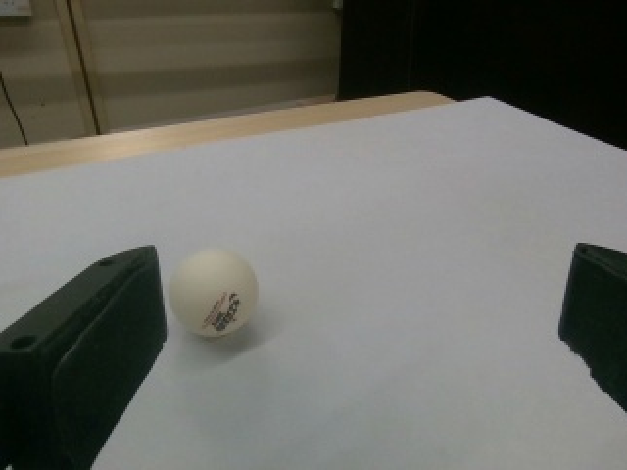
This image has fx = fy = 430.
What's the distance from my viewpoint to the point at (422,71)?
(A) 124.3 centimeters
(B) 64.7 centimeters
A
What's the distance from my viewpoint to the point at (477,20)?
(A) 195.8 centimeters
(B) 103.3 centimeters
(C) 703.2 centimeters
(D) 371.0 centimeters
B
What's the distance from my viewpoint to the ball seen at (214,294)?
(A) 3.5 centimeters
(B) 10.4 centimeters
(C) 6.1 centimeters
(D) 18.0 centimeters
D
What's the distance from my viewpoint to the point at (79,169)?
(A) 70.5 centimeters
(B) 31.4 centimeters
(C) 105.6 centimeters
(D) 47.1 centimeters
B
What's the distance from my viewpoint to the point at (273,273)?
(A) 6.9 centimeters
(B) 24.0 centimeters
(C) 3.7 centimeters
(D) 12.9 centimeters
B
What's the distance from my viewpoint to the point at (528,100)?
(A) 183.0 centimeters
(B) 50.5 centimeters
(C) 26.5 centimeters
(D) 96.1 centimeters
D
